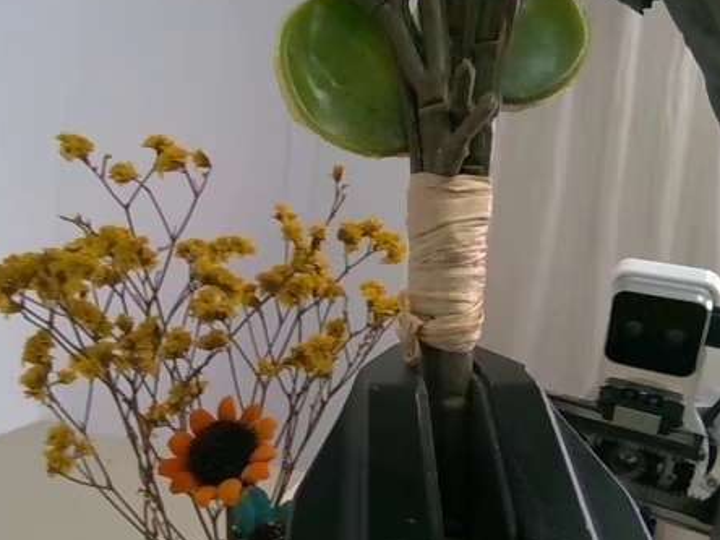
The z-distance from the camera to the surface at (482, 154) is 8.5 cm.
Seen from the camera, the surface at (480, 240) lies at a depth of 8.3 cm.
The surface at (633, 271) and the surface at (521, 487) differ in depth, and the closer of them is the surface at (521, 487).
The estimated depth of the surface at (412, 414) from the camera is 7.4 cm.
The distance of the surface at (482, 154) from the surface at (547, 419) is about 3.5 cm.
The depth at the surface at (425, 391) is 7.9 cm.
Seen from the camera, the surface at (547, 419) lies at a depth of 7.2 cm.
